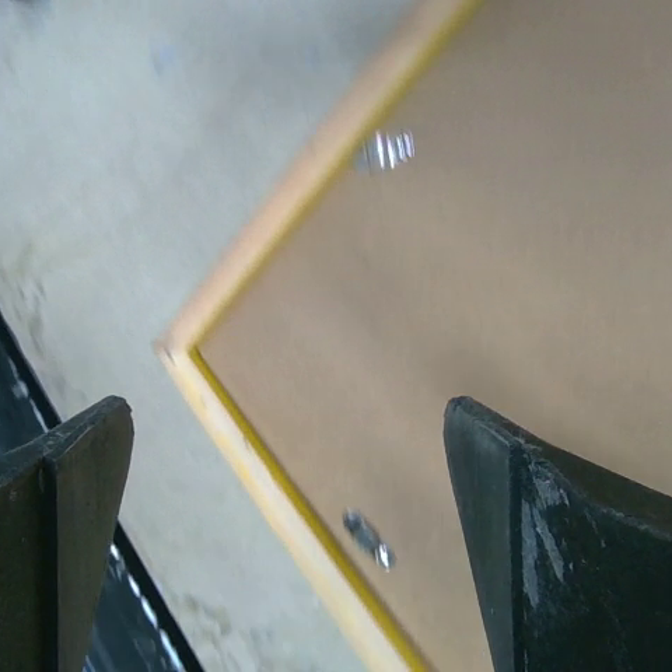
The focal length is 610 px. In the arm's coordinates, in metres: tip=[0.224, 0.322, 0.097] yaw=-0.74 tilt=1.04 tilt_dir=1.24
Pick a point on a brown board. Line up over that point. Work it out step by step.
Brown board: pixel (602, 272)
Going straight down, the gripper lands at: (408, 393)
Error right in the picture ≈ 0.061 m
Error up in the picture ≈ 0.037 m
Picture right, in the arm's axes = (cos(yaw), sin(yaw)) = (cos(-0.74), sin(-0.74)) = (0.738, -0.674)
Picture up, in the arm's axes = (-sin(yaw), cos(yaw)) = (0.674, 0.738)
Move = error right × picture right + error up × picture up = 0.061 × (0.738, -0.674) + 0.037 × (0.674, 0.738) = (0.070, -0.014) m
New position = tip + move = (0.224, 0.322) + (0.070, -0.014) = (0.294, 0.308) m
Distance to move = √(0.070² + (-0.014)²) = 0.071 m
Lined up to begin with (within 0.02 m)? 0.071 ≥ 0.02, so no
